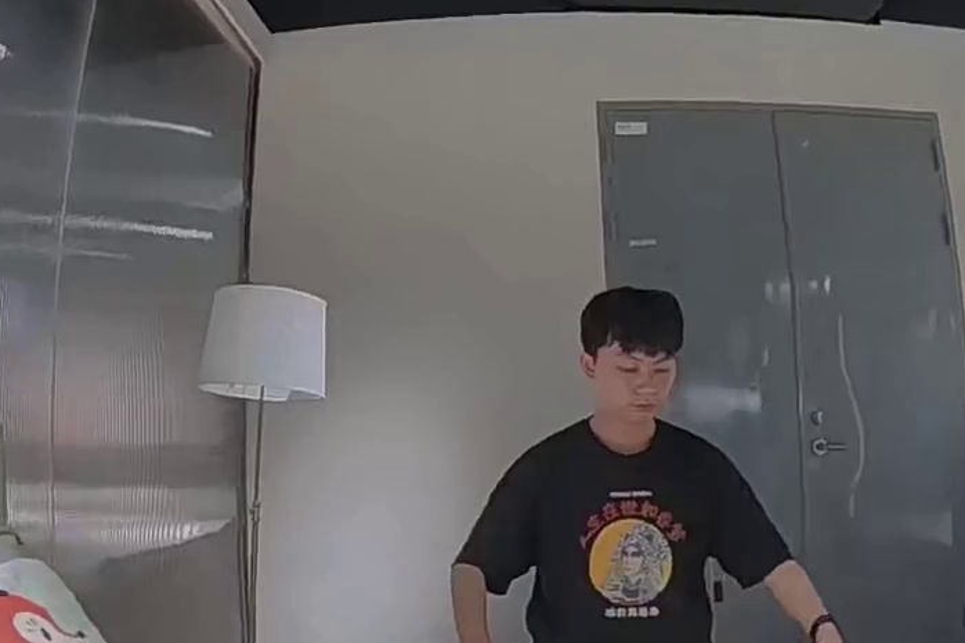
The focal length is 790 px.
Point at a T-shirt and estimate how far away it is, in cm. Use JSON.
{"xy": [615, 534], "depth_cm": 146.6}
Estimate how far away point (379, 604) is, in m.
2.766
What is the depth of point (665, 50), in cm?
295.2
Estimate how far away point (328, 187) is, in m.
2.960
